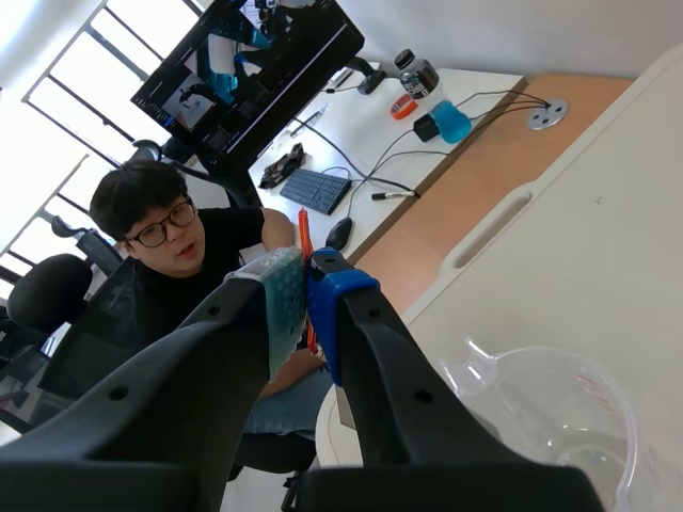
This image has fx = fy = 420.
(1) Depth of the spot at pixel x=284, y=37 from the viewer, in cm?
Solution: Approximately 120.3 centimeters.
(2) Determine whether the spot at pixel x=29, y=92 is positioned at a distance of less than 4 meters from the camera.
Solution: Yes.
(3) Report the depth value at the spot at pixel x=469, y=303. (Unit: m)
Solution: Somewhere near 0.381 meters.
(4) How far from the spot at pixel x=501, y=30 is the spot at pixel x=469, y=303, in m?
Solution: The distance is about 0.754 meters.
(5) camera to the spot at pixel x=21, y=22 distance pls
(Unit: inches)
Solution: It's about 103.1 inches away.
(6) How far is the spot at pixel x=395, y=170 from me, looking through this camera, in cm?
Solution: 104.8 centimeters.
